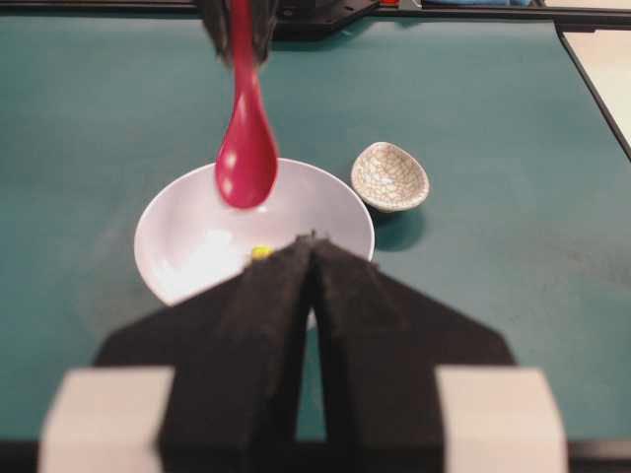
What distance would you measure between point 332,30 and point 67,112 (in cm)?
24.6

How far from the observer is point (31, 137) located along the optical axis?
45.3cm

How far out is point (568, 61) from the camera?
561 mm

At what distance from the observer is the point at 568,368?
1.042 feet

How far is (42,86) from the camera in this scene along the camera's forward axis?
1.657 feet

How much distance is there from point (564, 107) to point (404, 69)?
0.442 ft

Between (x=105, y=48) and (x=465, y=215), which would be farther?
(x=105, y=48)

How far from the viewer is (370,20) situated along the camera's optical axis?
0.613 meters

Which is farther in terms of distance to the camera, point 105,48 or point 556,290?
point 105,48

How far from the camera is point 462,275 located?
0.364 meters

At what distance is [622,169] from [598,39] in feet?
0.727

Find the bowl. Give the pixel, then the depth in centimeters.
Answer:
(186, 241), 35.2 centimeters

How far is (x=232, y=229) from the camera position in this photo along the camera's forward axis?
0.371 metres

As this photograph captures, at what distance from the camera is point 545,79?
1.759ft

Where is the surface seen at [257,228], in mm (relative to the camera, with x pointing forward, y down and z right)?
(374, -2, -27)

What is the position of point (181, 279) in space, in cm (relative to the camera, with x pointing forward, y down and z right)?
(33.5, 2.6, -6.5)

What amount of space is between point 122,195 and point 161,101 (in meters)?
0.115
